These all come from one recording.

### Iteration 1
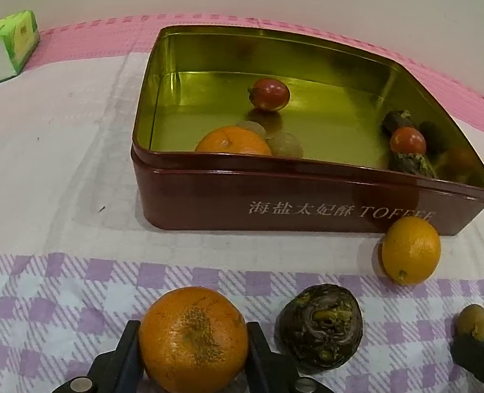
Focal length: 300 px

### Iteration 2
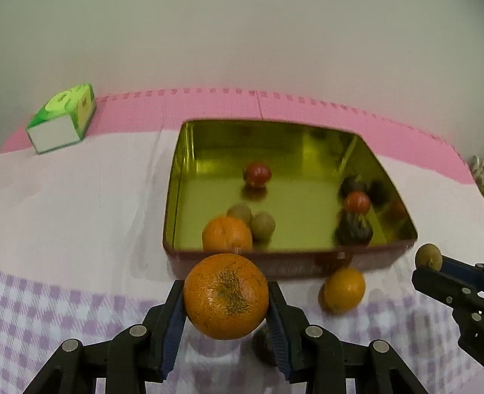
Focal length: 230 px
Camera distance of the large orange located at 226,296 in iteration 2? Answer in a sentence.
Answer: The depth is 0.091m.

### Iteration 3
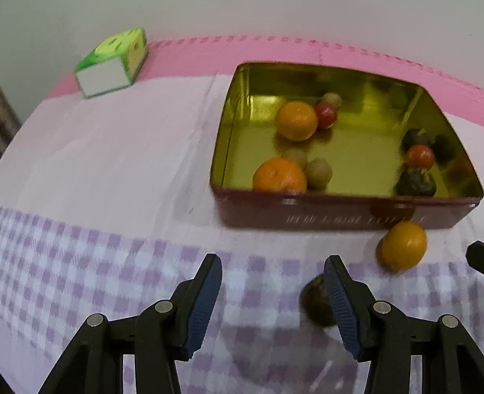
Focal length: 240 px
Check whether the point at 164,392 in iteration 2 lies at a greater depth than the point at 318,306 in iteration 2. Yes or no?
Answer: No.
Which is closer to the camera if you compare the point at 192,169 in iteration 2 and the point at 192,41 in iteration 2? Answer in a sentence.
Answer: The point at 192,169 in iteration 2 is closer.
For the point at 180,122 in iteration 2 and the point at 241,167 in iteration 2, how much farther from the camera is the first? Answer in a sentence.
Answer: The gap is 0.060m.
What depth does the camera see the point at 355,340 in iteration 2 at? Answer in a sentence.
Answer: It's roughly 0.158m from the lens.
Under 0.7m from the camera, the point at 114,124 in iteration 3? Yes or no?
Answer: Yes.
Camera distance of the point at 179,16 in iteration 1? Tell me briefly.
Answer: Roughly 0.375m from the viewpoint.
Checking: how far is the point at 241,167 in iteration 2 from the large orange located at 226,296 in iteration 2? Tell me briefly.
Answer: 0.209m
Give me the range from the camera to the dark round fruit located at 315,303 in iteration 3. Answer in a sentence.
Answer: The camera is 0.138m from the dark round fruit located at 315,303 in iteration 3.
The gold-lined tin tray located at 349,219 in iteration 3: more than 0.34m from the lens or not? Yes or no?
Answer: No.
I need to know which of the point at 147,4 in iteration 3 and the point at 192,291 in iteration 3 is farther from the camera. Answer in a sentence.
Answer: The point at 147,4 in iteration 3 is more distant.
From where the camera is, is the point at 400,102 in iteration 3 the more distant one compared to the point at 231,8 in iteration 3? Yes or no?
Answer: No.
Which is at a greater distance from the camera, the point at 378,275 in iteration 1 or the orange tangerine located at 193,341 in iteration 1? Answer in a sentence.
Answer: The point at 378,275 in iteration 1 is the farther one.
